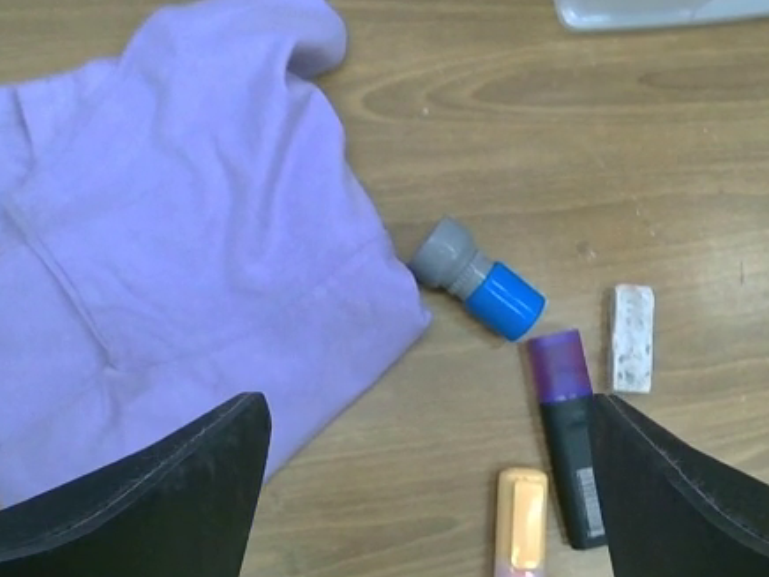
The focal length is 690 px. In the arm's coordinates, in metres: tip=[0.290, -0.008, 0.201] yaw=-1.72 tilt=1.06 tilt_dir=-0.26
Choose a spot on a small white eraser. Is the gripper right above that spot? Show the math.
Small white eraser: at (634, 300)
Spot straight below the gripper: (371, 429)
Gap right in the image ≈ 0.131 m
Gap up in the image ≈ 0.064 m
Image right, in the arm's axes = (cos(yaw), sin(yaw)) = (cos(-1.72), sin(-1.72)) = (-0.149, -0.989)
Image up, in the arm's axes = (-sin(yaw), cos(yaw)) = (0.989, -0.149)
Move = gap right × image right + gap up × image up = 0.131 × (-0.149, -0.989) + 0.064 × (0.989, -0.149) = (0.044, -0.139) m
Goal = tip + move = (0.290, -0.008) + (0.044, -0.139) = (0.334, -0.147) m
Distance to move = √(0.044² + (-0.139)²) = 0.146 m
Lined up (within 0.02 m)? 0.146 ≥ 0.02, so no
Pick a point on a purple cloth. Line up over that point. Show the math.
Purple cloth: at (191, 253)
Spot straight below the gripper: (371, 429)
Gap right in the image ≈ -0.080 m
Gap up in the image ≈ 0.074 m
Image right, in the arm's axes = (cos(yaw), sin(yaw)) = (cos(-1.72), sin(-1.72)) = (-0.149, -0.989)
Image up, in the arm's axes = (-sin(yaw), cos(yaw)) = (0.989, -0.149)
Move = gap right × image right + gap up × image up = -0.080 × (-0.149, -0.989) + 0.074 × (0.989, -0.149) = (0.085, 0.068) m
Goal = tip + move = (0.290, -0.008) + (0.085, 0.068) = (0.375, 0.060) m
Distance to move = √(0.085² + 0.068²) = 0.109 m
Lined up before moving (within 0.02 m)? 0.109 ≥ 0.02, so no
